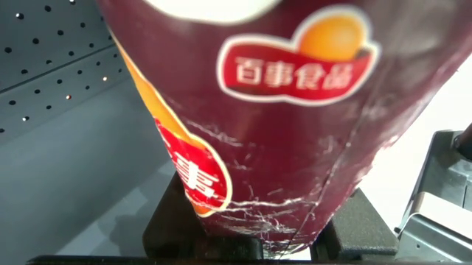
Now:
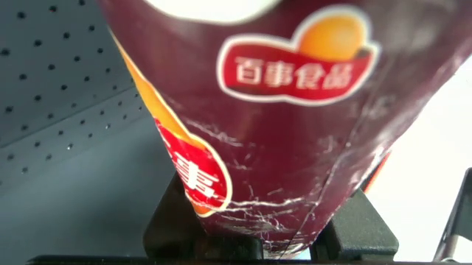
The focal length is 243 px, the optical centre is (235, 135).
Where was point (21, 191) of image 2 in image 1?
out of view
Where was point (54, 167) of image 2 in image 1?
[11, 141]
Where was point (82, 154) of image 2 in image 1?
[43, 127]
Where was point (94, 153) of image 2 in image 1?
[56, 126]
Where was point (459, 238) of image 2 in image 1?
[425, 193]
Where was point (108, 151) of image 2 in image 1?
[72, 123]
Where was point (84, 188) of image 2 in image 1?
[46, 161]
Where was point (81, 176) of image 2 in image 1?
[42, 149]
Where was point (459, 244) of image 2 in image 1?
[425, 199]
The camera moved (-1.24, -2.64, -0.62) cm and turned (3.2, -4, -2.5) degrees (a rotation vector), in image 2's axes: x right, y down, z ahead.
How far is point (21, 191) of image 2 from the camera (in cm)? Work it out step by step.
In image 1: out of view, so can't triangulate
Depth ≈ 25.6 cm
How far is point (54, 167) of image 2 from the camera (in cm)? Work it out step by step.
In image 1: (11, 141)
Lens distortion: small
With the camera's turn undone = (11, 141) rotated by (-3.2, 4, 2.5) degrees = (40, 145)
Disparity in y = 145 - 167 = -22 px
Pixels from centre = 145 - 135 = 10 px
Depth = (focal length · move down - pixels from centre · move ahead) / disparity = (243 · (-2.64) - 10 · (-0.62)) / (-22) = (-641.52 - (-6.2)) / (-22) = -635.32 / (-22) = 28.9 cm
